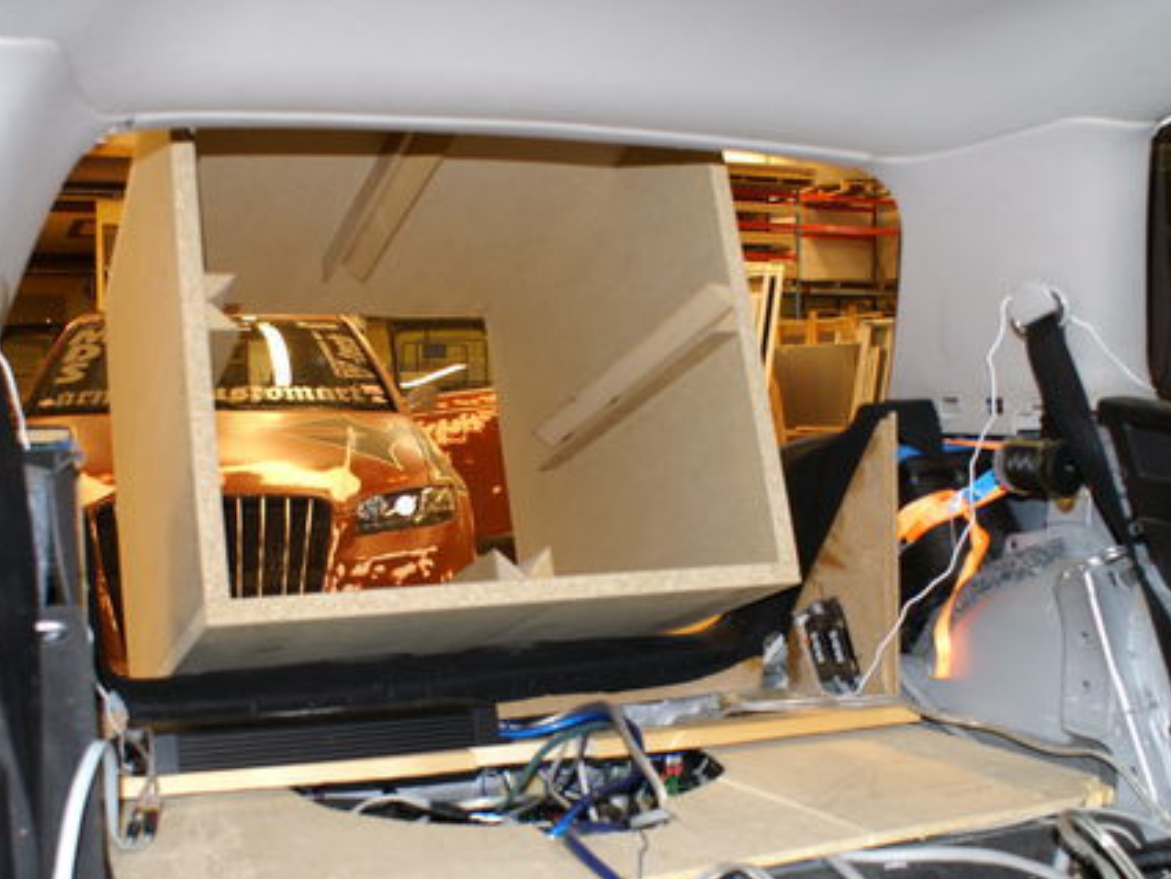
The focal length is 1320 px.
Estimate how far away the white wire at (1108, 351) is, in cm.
145.0
